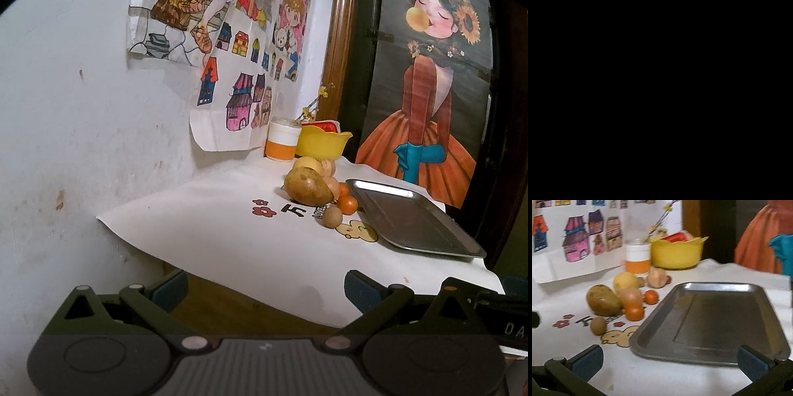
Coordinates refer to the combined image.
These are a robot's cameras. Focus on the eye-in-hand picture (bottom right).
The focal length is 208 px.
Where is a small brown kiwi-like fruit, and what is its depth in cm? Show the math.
Location: (599, 325)
Edge pixels: (598, 316), (598, 336)
Size in pixels = 336 - 316 = 20 px
Physical size ~ 2.9 cm
Distance from the camera = focal length * physical size / size in pixels = 208 * 2.9 / 20 = 30.2 cm
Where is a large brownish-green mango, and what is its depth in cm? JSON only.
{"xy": [603, 300], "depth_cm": 34.4}
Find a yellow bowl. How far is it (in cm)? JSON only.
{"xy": [677, 253], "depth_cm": 63.4}
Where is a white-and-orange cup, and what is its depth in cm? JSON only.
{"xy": [638, 259], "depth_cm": 61.1}
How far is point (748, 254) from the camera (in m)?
0.93
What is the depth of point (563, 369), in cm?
7.5
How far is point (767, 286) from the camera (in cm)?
51.5
